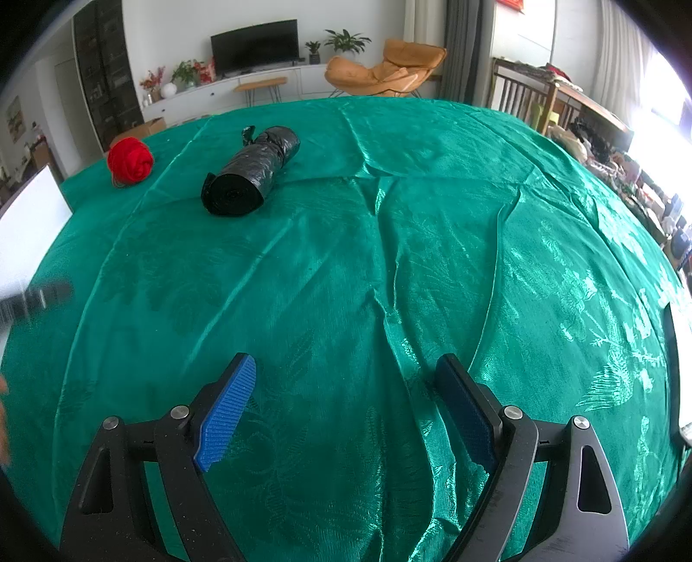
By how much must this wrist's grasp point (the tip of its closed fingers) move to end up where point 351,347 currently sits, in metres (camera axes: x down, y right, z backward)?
(-0.010, 0.003, 0.013)

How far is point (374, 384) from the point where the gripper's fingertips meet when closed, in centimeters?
2.7

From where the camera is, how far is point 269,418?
9.7 centimetres

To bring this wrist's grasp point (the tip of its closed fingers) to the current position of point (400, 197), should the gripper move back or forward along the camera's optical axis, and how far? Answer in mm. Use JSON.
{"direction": "forward", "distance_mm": 58}

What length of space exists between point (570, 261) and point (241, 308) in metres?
0.228

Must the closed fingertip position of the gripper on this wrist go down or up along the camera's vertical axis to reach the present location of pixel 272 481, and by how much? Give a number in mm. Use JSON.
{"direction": "down", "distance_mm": 38}

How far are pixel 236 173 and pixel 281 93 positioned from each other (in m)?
2.578

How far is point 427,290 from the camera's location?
0.135m

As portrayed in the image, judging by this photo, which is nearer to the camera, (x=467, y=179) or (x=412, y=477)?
(x=412, y=477)

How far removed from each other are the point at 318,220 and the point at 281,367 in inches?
3.89

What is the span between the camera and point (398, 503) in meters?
0.074

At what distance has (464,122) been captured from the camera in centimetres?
33.1

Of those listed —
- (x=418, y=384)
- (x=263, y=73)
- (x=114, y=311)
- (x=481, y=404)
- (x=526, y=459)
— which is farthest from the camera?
(x=263, y=73)

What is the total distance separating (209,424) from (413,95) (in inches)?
99.53

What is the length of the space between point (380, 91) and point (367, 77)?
1.002ft

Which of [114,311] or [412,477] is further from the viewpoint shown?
[114,311]

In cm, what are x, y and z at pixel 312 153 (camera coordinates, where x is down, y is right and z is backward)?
(-13.1, -3.0, -23.7)

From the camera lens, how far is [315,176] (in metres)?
0.208

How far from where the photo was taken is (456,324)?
0.122 metres

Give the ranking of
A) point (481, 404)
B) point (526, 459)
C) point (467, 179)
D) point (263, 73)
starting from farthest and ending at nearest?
point (263, 73) > point (467, 179) > point (481, 404) > point (526, 459)

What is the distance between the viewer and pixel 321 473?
83mm

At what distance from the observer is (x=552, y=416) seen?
8.7 centimetres

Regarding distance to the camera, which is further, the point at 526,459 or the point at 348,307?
the point at 348,307

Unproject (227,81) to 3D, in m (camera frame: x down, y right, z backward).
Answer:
(-1.961, -1.099, -1.808)

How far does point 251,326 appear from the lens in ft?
0.404

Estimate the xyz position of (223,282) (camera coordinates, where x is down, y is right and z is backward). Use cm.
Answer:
(-0.2, -6.7, -14.0)

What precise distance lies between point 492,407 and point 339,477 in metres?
0.061
